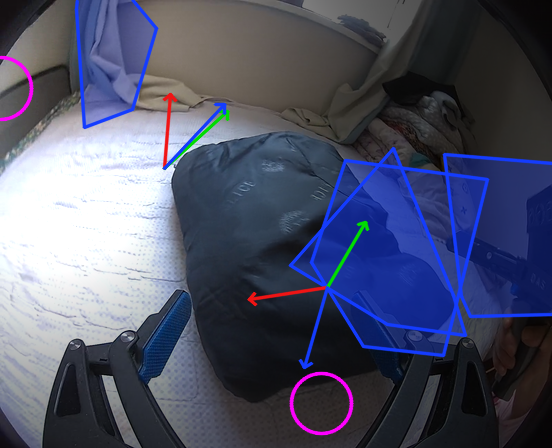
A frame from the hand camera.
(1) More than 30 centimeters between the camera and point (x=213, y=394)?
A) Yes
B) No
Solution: B
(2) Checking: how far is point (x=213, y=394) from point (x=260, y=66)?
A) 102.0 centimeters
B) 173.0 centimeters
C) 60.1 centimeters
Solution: A
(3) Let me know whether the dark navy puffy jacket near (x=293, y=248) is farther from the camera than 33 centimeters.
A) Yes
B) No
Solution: B
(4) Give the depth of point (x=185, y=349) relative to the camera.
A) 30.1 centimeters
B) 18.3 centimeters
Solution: B
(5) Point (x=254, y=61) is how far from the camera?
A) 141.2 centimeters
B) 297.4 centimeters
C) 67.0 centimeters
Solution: C
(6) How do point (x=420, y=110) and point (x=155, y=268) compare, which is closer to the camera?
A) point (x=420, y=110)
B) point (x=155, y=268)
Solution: B
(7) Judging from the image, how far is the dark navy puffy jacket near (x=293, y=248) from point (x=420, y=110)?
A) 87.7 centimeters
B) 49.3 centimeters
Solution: A
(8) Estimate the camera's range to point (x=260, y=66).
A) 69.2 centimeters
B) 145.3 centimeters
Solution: A
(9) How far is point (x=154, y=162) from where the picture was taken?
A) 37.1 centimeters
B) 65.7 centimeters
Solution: A
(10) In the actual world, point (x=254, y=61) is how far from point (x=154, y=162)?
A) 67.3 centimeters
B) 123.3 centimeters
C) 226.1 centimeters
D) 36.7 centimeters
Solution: A
